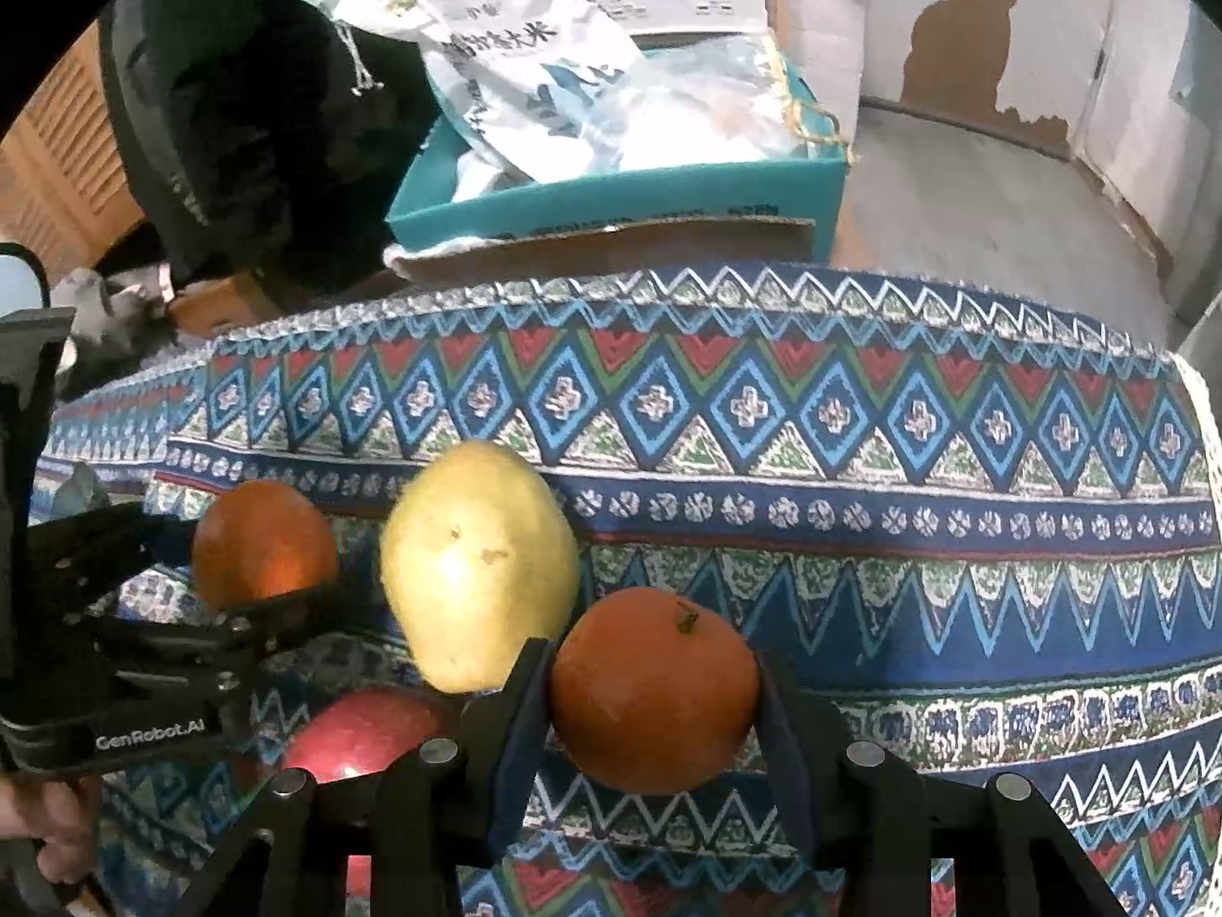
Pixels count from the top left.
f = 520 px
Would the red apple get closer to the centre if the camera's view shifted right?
no
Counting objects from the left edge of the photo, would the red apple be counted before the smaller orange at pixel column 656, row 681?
yes
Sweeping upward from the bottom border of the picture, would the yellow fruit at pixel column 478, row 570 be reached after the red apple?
yes
